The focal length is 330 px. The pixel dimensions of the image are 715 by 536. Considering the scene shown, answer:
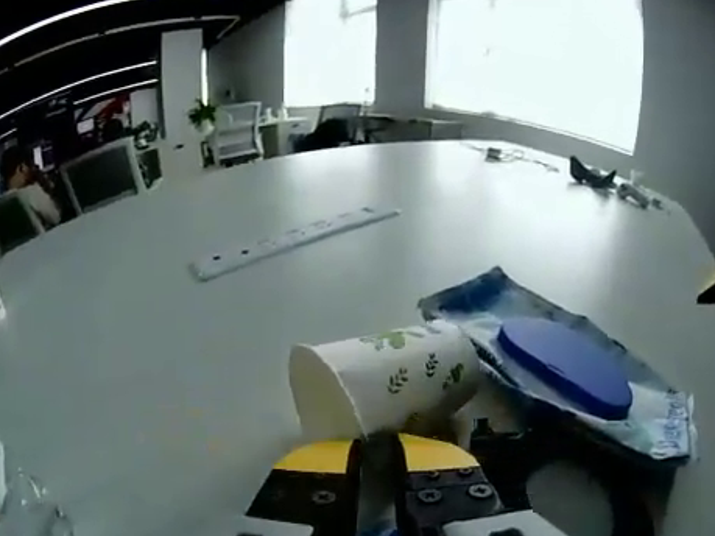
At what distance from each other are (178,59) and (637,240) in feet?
18.819

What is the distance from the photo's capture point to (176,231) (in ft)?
1.423

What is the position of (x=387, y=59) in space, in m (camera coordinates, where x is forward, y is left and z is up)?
(2.637, -0.259, 1.959)

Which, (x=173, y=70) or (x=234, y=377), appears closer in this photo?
(x=234, y=377)

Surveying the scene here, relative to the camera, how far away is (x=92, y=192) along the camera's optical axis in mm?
1240

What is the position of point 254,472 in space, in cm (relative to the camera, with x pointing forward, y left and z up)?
(14.0, 5.4, -10.4)

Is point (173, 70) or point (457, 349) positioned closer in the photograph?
point (457, 349)

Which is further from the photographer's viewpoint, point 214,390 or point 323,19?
point 323,19

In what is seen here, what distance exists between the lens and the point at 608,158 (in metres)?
1.561

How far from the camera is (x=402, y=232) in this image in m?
0.409

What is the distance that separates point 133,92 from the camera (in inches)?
164.49

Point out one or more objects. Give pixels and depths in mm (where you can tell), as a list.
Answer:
- white power strip [287, 242]: 382 mm
- black ring [622, 514]
- white paper cup [380, 376]: 121 mm

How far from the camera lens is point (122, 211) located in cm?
56.4

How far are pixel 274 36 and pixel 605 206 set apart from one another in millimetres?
4597

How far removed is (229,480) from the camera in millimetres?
134

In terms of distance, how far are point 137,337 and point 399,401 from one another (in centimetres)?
23.2

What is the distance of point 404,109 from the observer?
2696 mm

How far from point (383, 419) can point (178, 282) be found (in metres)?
0.278
